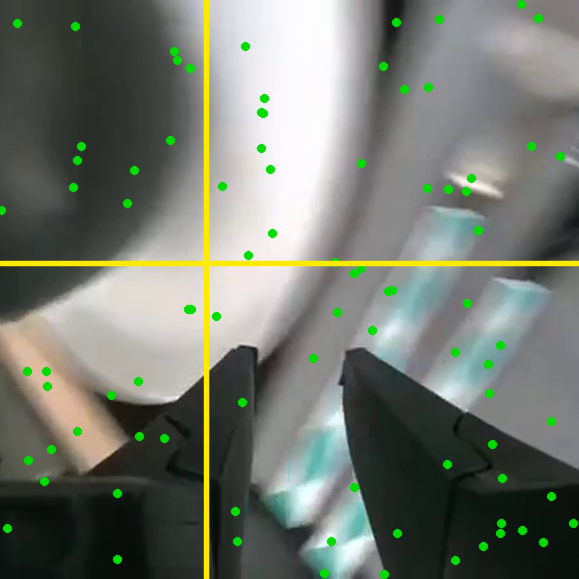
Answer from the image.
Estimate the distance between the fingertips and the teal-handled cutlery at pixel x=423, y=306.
The gap between the jaw tips and the teal-handled cutlery at pixel x=423, y=306 is about 4.2 cm.

